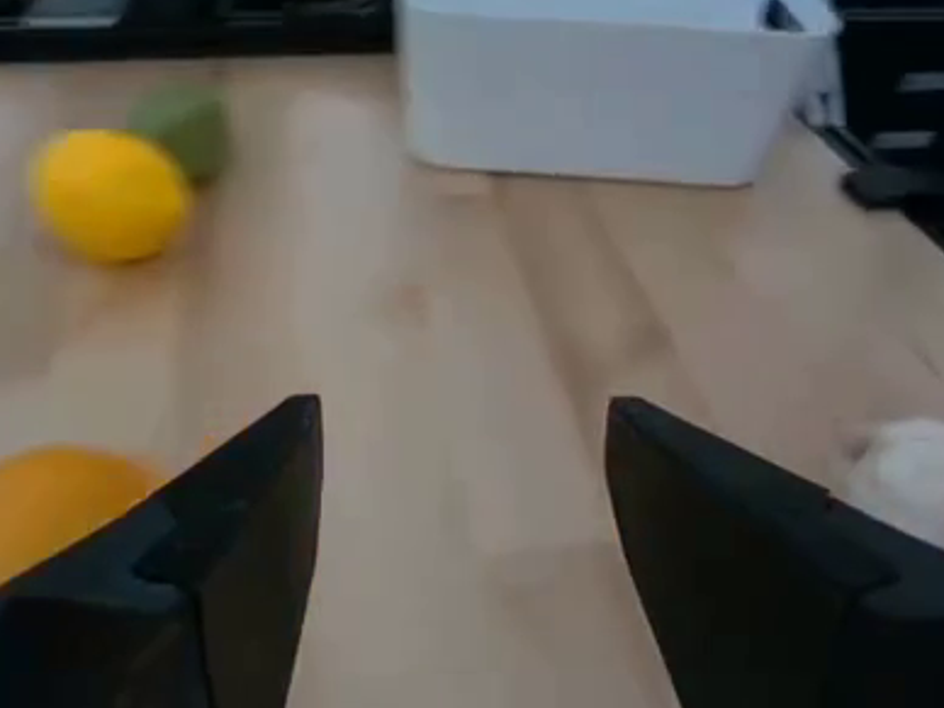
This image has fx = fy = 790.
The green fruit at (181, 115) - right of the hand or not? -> No.
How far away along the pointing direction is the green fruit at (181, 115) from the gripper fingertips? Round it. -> I'd say 26 cm.
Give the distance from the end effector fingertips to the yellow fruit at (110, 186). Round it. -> Around 24 cm, I'd say.
